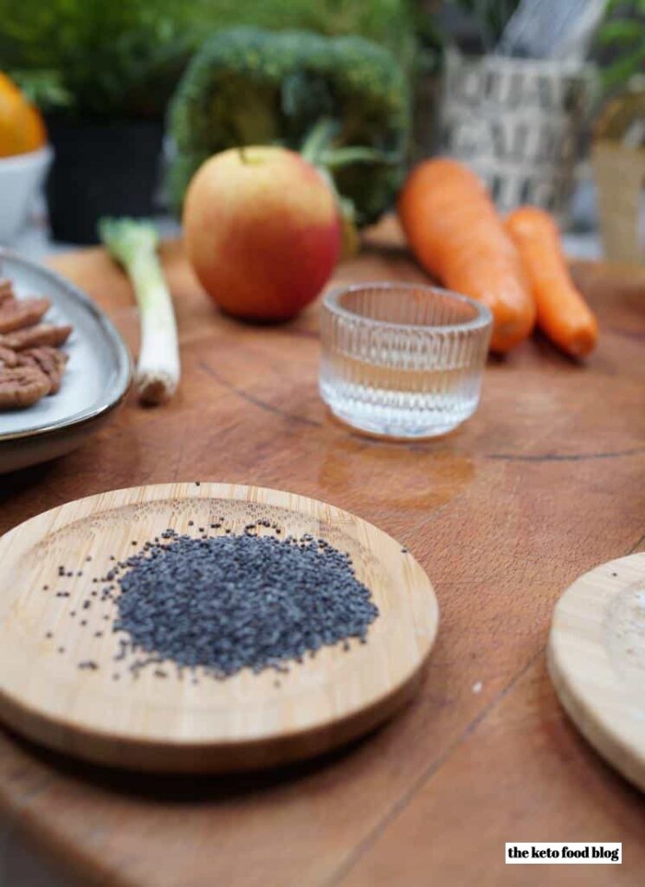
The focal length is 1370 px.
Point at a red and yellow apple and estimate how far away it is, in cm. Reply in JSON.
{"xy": [261, 231], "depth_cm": 62.6}
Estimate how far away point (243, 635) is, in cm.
42.6
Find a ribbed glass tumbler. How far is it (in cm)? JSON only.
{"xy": [403, 358], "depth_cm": 54.9}
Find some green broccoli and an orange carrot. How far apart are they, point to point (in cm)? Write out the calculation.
Green broccoli: pixel (298, 109), depth ≈ 75.0 cm
Orange carrot: pixel (467, 245), depth ≈ 68.8 cm
Offset in the image plane ≈ 12.0 cm
Depth offset = 75.0 - 68.8 = 6.2 cm
Distance = sqrt(offset in the image plane^2 + depth offset^2) = sqrt(12.0^2 + 6.2^2) = 13.5 cm
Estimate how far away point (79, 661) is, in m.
0.416
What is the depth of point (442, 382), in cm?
55.1
